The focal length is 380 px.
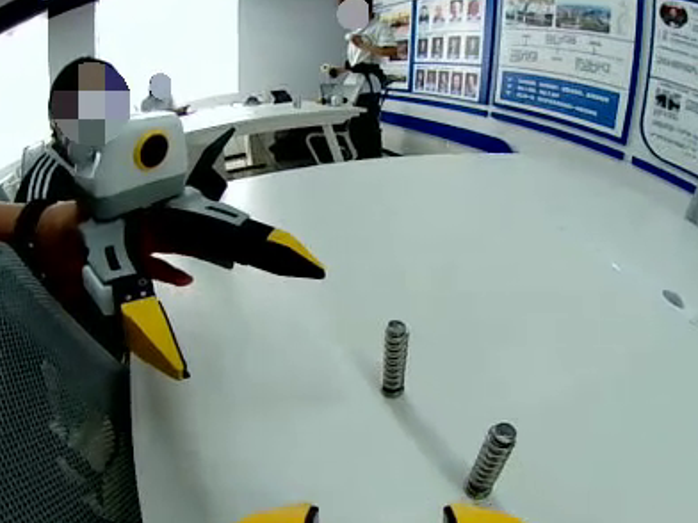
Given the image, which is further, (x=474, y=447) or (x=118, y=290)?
(x=474, y=447)

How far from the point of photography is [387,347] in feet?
0.77

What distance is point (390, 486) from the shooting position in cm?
18.4

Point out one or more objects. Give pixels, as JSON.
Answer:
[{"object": "mesh chair", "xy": [4, 427]}]

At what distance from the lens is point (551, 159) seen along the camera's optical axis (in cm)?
107.4

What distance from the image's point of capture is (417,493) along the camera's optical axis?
0.587 feet

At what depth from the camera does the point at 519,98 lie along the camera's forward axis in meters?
2.44

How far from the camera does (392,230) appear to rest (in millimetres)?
496

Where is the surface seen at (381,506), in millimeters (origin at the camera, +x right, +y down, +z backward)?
(16, 133, -173)

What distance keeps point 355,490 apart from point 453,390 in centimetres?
10.5

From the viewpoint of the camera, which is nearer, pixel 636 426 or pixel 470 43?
pixel 636 426

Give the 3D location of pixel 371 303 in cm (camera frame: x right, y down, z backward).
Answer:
(2.1, 3.9, -34.8)

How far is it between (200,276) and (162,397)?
0.593ft

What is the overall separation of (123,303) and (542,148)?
2791 millimetres

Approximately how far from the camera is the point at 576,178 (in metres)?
0.87

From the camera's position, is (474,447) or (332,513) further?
(474,447)

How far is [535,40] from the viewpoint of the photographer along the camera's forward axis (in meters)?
2.12

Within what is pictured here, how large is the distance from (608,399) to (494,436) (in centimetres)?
15.3
